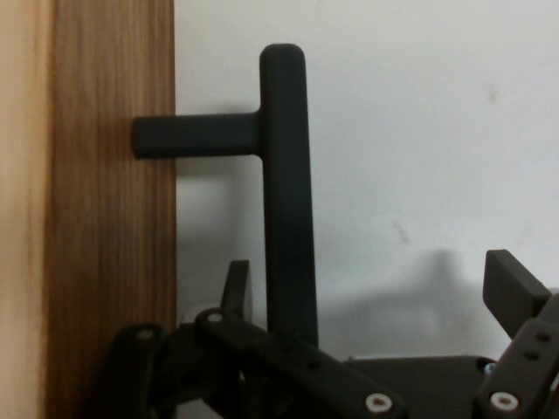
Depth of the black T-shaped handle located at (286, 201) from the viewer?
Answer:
Roughly 17 cm
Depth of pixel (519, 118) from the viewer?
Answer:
Roughly 21 cm
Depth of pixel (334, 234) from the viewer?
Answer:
Roughly 21 cm
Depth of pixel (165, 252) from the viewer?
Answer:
Roughly 20 cm
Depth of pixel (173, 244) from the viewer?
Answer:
Roughly 21 cm
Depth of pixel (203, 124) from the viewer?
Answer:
Roughly 17 cm
